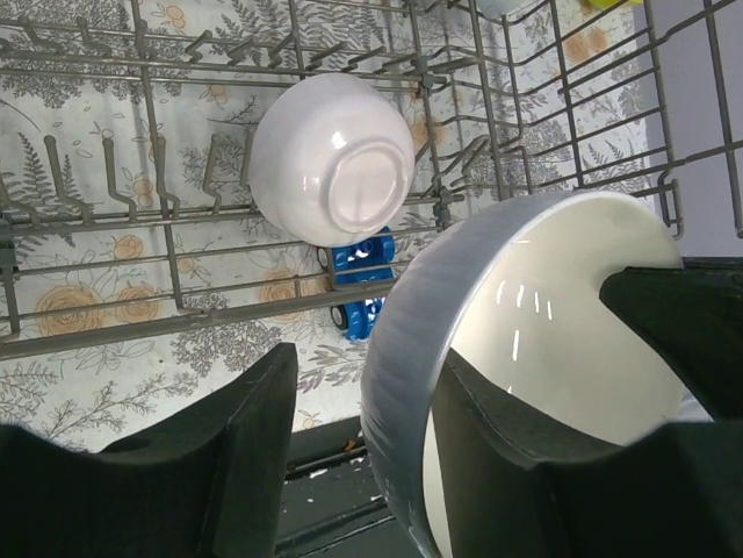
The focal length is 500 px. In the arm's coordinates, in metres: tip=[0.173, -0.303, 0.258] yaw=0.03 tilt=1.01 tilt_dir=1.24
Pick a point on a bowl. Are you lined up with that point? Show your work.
Bowl: at (331, 171)
Spot straight below the gripper: (207, 322)
Offset right in the image ≈ 0.044 m
Offset up in the image ≈ 0.088 m
Image right, in the arm's axes = (cos(yaw), sin(yaw)) = (cos(0.03), sin(0.03)) = (1.000, 0.030)
Image up, in the arm's axes = (-sin(yaw), cos(yaw)) = (-0.030, 1.000)
Move = offset right · image right + offset up · image up = 0.044 · (1.000, 0.030) + 0.088 · (-0.030, 1.000) = (0.041, 0.089) m
Target = tip + move = (0.173, -0.303) + (0.041, 0.089) = (0.214, -0.214) m
Distance to move = √(0.041² + 0.089²) = 0.098 m
Lined up (within 0.02 m)? 0.098 ≥ 0.02, so no
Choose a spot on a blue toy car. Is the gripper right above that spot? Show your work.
Blue toy car: at (372, 252)
Spot straight below the gripper: (207, 322)
Offset right in the image ≈ 0.125 m
Offset up in the image ≈ 0.055 m
Image right, in the arm's axes = (cos(yaw), sin(yaw)) = (cos(0.03), sin(0.03)) = (1.000, 0.030)
Image up, in the arm's axes = (-sin(yaw), cos(yaw)) = (-0.030, 1.000)
Move = offset right · image right + offset up · image up = 0.125 · (1.000, 0.030) + 0.055 · (-0.030, 1.000) = (0.123, 0.059) m
Target = tip + move = (0.173, -0.303) + (0.123, 0.059) = (0.296, -0.244) m
Distance to move = √(0.123² + 0.059²) = 0.136 m
Lined up (within 0.02 m)? 0.136 ≥ 0.02, so no
